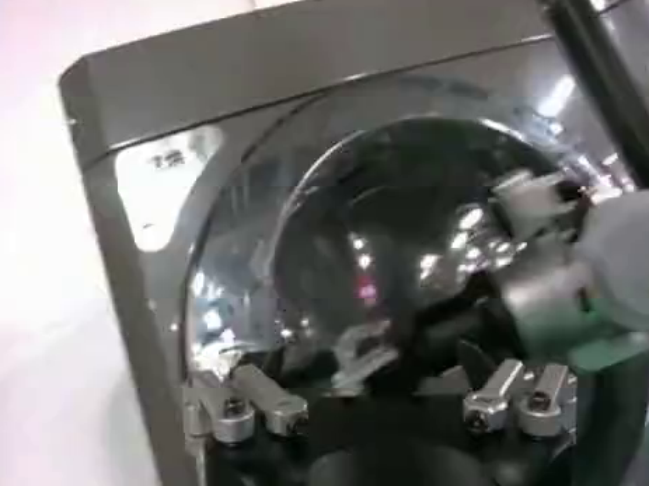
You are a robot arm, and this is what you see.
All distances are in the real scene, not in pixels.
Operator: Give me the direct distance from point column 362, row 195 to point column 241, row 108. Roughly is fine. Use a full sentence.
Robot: The real-world distance between point column 362, row 195 and point column 241, row 108 is approximately 18 centimetres.
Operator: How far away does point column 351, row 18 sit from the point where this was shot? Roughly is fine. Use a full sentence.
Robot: In this image, the depth of point column 351, row 18 is roughly 61 centimetres.
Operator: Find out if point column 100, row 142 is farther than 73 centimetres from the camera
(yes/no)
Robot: no
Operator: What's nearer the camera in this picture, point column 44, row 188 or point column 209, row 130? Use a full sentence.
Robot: Between point column 44, row 188 and point column 209, row 130, the one closer to the camera is point column 209, row 130.
